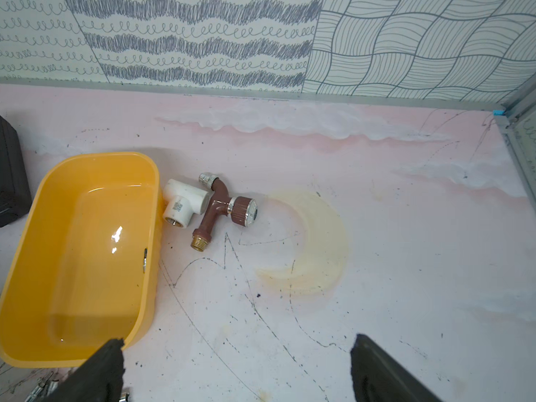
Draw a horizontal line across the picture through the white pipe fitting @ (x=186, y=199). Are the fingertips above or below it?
below
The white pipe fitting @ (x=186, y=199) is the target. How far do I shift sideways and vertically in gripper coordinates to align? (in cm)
left: 7.1 cm / down: 5.1 cm
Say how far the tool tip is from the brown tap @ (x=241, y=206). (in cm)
about 24.5 cm
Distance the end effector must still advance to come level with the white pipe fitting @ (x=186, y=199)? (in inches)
about 9.9 in
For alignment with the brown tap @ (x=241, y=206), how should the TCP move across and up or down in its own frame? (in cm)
right: 0.7 cm / down: 5.5 cm
